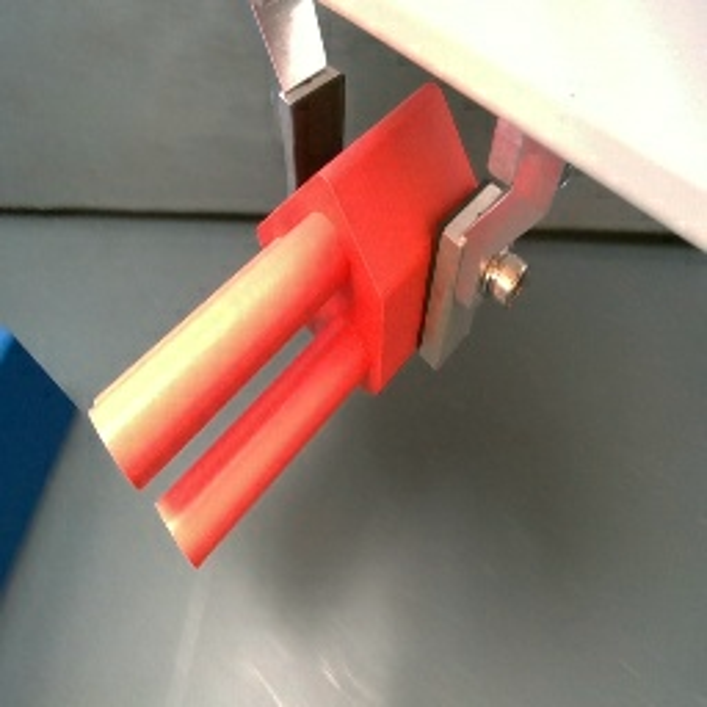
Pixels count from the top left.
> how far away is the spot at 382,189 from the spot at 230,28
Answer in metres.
Somewhere around 0.193 metres.
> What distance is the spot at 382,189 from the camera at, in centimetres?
Estimated at 11.8 centimetres.
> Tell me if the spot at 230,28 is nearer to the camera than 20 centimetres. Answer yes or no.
No.
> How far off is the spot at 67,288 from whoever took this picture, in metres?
The depth is 0.271 metres.
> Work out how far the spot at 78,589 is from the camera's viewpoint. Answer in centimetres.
Roughly 18.6 centimetres from the viewpoint.
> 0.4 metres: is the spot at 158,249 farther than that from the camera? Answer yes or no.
No.
